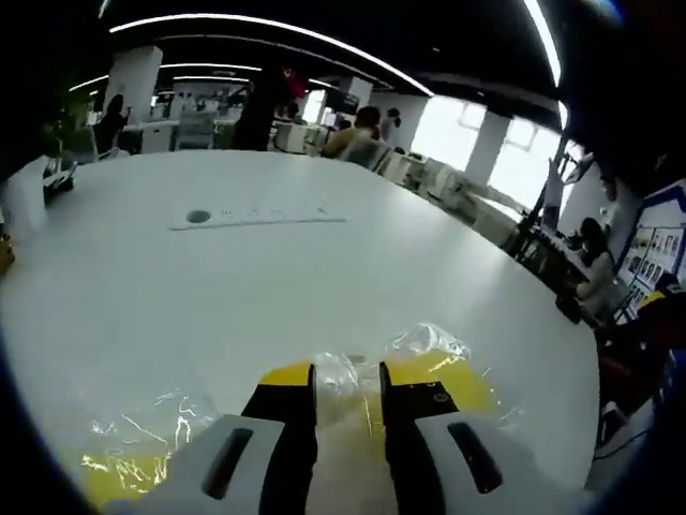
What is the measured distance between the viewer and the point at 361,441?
0.104 m

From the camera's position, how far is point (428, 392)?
0.072m

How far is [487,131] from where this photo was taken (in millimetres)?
3621

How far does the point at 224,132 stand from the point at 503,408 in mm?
3050

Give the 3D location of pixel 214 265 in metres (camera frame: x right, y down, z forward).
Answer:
(-0.140, 0.008, 0.212)

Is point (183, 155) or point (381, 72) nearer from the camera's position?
point (183, 155)

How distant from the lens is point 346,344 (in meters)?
0.180

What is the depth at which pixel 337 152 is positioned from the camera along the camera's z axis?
1727 mm

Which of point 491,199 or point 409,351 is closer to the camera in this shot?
point 409,351

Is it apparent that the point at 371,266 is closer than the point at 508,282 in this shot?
Yes

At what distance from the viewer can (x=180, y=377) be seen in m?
0.109

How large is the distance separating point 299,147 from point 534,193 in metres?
5.380

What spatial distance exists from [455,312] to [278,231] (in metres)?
0.258

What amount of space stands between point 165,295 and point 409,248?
1.151 feet

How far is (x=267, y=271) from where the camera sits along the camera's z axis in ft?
0.752

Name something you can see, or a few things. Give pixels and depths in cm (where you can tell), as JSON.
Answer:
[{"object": "yellow block", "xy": [118, 472]}, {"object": "table", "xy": [214, 290], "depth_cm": 18.6}]

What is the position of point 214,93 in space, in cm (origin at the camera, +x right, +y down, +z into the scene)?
(-334.9, -414.1, 388.5)

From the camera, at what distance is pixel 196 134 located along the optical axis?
2014 mm
